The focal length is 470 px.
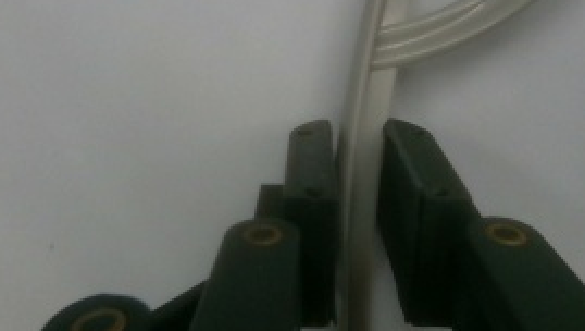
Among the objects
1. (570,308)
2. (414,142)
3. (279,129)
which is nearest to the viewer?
(570,308)

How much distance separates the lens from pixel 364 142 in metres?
0.091

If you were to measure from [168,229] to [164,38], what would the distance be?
0.048 meters

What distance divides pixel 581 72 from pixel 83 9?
0.120m

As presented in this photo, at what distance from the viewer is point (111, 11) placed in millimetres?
124

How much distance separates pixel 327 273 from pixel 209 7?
0.257 ft

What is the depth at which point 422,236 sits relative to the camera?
7.1 centimetres

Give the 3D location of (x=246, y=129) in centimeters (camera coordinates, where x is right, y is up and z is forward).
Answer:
(-1.1, 0.9, 11.5)

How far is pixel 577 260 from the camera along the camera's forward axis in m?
0.085

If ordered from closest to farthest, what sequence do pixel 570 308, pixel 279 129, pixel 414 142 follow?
pixel 570 308, pixel 414 142, pixel 279 129

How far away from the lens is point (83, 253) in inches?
4.68

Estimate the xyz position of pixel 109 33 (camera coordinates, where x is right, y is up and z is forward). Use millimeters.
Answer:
(-48, 35, 123)

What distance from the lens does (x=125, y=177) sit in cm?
11.9

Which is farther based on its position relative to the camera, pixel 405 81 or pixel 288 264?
pixel 405 81

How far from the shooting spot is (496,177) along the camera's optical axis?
88 millimetres

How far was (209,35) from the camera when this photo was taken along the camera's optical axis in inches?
4.70

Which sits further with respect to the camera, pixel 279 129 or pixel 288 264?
pixel 279 129

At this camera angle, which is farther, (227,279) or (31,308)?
(31,308)

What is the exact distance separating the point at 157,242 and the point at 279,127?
1.57 inches

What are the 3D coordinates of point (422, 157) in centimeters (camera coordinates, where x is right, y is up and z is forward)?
(2.2, 0.1, 7.8)

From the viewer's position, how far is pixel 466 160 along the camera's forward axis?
0.089 meters

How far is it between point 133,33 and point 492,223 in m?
0.099
